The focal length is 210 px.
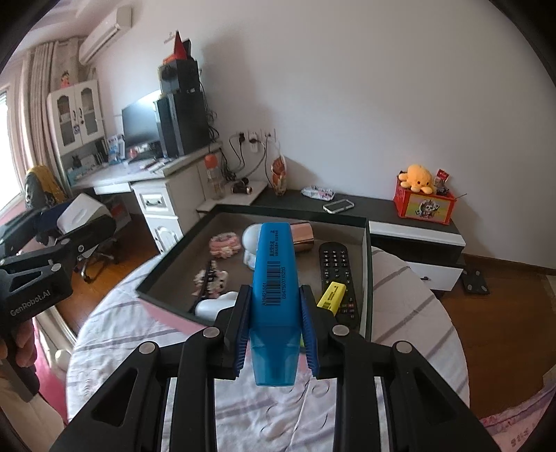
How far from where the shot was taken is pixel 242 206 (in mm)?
380

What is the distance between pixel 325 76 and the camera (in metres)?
0.85

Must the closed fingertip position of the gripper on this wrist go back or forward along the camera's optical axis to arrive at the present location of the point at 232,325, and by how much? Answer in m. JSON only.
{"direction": "back", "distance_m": 0.053}

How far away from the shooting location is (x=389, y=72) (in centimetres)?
72.0

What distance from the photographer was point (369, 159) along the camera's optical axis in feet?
3.40

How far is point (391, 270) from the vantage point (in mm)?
287

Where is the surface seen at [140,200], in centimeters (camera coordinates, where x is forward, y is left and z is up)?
(100.5, 72.8, 20.6)

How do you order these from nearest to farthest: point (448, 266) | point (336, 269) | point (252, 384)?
1. point (252, 384)
2. point (336, 269)
3. point (448, 266)

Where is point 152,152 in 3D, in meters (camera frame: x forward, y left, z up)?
(1.255, 0.856, 0.607)

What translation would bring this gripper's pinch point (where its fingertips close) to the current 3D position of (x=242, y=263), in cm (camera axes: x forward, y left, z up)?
(19.8, 4.9, -0.2)

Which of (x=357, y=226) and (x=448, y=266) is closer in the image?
(x=357, y=226)

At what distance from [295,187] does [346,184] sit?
0.31 meters

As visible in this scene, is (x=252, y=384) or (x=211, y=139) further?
(x=211, y=139)

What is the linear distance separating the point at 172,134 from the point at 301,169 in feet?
2.48

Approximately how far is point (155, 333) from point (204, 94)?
4.418 ft

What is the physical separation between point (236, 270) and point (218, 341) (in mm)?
249

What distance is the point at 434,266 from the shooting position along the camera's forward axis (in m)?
0.84

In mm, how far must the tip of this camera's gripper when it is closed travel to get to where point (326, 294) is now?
129

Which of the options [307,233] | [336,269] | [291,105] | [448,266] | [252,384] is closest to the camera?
[252,384]

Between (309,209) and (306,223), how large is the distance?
76.8 cm

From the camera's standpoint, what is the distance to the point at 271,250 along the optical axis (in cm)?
12.4

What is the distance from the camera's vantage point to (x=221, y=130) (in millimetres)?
1199

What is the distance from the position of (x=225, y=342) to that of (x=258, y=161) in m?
1.28

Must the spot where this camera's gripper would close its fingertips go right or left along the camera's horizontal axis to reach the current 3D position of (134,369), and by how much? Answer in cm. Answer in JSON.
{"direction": "left", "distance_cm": 4.6}

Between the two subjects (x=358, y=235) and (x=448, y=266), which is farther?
(x=448, y=266)

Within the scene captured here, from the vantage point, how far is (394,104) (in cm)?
81.4

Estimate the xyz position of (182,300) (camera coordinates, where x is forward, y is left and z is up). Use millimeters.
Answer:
(274, 127, -87)
